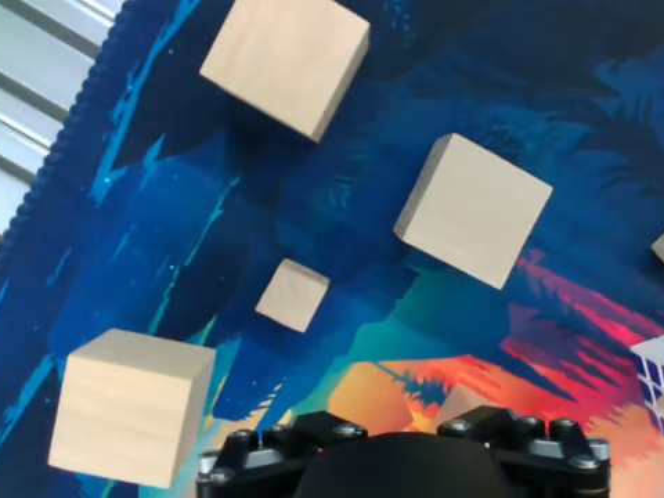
1. If the robot collected items in top-down order as shown in the photo, which of the block @ <476, 201> or the tiny cube @ <295, 292> would be collected earlier?
the block
2. Suppose the planner flips the frame vertically. Which side, left or right, holds the block @ <476, 201>?
right
3. Suppose the robot spins its wrist half a turn around the camera's viewing axis. Would the tiny cube @ <295, 292> then appear left or right of the block @ <476, 201>?
right
